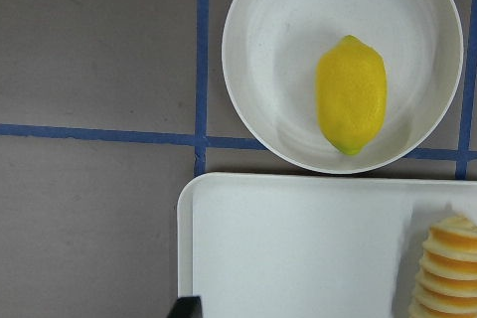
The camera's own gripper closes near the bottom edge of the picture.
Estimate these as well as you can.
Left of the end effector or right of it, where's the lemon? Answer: Right
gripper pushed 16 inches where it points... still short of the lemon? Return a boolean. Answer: False
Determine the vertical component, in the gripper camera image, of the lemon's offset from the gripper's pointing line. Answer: Up: 2.7 inches
